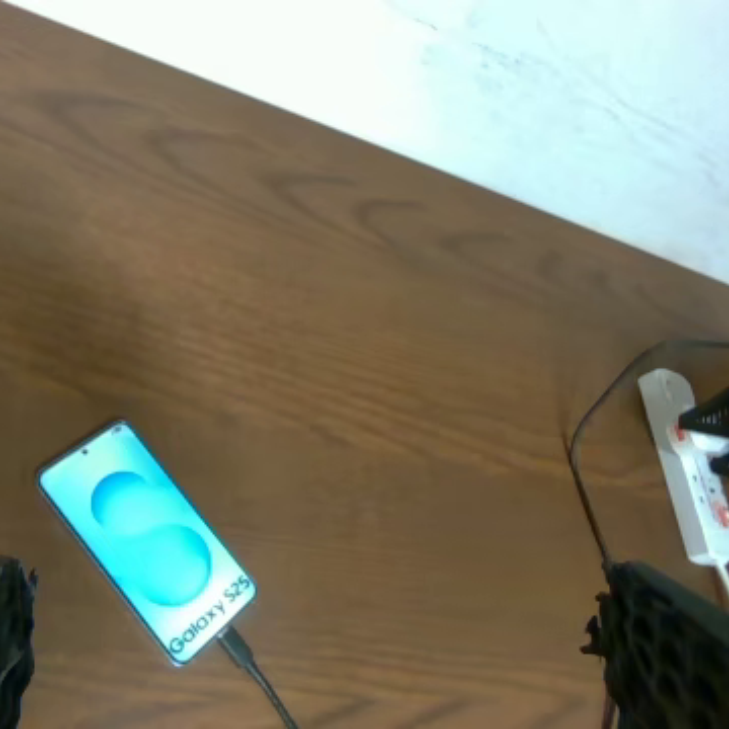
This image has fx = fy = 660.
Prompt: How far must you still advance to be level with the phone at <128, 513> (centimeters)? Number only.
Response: 25.6

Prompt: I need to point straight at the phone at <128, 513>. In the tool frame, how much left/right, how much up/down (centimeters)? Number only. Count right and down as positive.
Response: [-11.6, 19.0]

